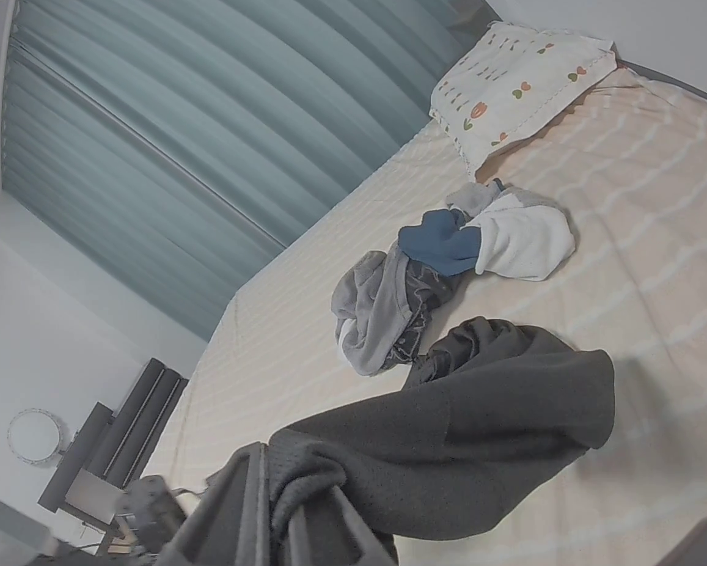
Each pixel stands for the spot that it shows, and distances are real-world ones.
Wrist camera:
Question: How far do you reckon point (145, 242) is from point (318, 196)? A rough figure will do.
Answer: 1.5 meters.

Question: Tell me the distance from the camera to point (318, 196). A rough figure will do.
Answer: 1.8 meters.

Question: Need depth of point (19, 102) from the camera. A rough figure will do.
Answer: 1.3 meters.

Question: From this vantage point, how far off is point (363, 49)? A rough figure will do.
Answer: 1.3 meters.

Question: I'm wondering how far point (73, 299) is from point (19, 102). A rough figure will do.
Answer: 1.8 meters.

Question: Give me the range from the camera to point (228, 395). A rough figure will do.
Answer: 1.0 meters.

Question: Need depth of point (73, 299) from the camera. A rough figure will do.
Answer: 2.1 meters.

